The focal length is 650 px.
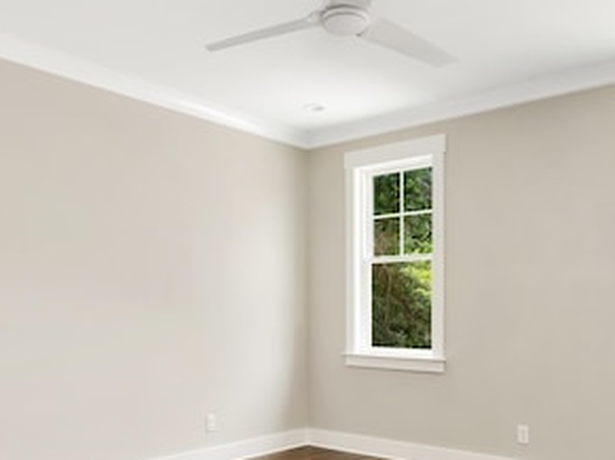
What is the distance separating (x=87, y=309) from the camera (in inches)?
163

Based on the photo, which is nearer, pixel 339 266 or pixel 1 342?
pixel 1 342

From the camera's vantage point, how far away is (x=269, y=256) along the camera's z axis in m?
5.46

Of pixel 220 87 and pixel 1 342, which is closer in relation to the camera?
pixel 1 342

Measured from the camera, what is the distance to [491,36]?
3846mm

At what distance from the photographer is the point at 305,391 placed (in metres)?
5.64

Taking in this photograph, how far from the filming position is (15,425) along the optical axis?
369 cm

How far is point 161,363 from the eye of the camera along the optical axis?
14.8 ft

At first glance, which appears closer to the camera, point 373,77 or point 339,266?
point 373,77

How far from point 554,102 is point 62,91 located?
317 cm

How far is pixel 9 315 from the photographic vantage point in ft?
12.3

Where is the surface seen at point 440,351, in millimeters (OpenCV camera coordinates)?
(1007, 929, 4844)

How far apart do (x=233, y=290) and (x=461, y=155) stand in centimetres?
201

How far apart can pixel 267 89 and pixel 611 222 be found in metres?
2.46

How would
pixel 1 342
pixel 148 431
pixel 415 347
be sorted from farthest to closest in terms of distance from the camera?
pixel 415 347
pixel 148 431
pixel 1 342

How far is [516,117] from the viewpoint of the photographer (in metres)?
4.66

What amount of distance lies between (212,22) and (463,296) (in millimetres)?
2559

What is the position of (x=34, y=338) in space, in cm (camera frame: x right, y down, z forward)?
(-163, 66, 384)

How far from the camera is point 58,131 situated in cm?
411

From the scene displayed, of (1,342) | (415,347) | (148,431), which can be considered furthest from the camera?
(415,347)

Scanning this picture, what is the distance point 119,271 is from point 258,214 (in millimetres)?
1414

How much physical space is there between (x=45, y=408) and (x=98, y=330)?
59cm

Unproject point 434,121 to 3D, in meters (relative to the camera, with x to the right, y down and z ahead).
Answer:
(0.96, -0.80, 5.08)
